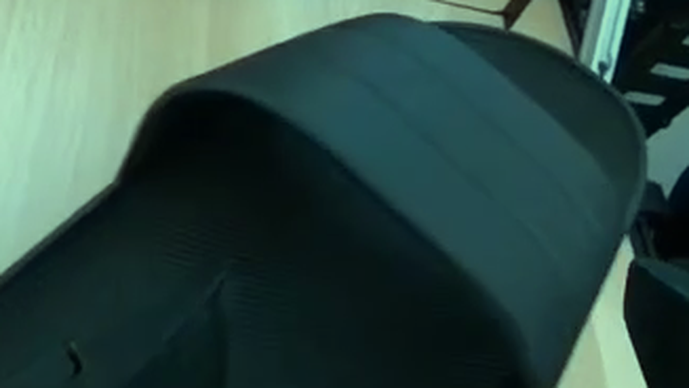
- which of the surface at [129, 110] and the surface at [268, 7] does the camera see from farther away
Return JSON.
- {"result": "surface at [268, 7]"}
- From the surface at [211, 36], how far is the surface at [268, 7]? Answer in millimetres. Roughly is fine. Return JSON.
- {"result_mm": 46}
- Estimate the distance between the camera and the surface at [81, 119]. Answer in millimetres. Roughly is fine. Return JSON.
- {"result_mm": 352}
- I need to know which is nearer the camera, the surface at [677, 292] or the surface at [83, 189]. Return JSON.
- {"result": "surface at [677, 292]"}
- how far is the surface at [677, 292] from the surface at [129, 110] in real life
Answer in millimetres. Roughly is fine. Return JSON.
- {"result_mm": 321}
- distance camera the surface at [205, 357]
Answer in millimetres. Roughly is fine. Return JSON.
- {"result_mm": 91}
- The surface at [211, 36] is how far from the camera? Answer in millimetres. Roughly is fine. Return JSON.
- {"result_mm": 403}
